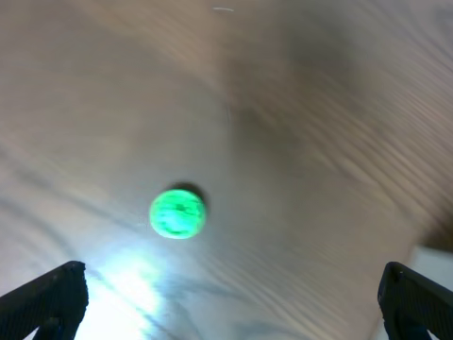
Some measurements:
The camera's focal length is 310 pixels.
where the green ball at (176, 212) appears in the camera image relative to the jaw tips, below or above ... above
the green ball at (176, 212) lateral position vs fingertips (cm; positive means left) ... +5.5
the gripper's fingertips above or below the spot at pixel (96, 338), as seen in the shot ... above
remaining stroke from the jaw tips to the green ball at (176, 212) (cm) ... 20.1
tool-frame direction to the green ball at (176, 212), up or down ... down
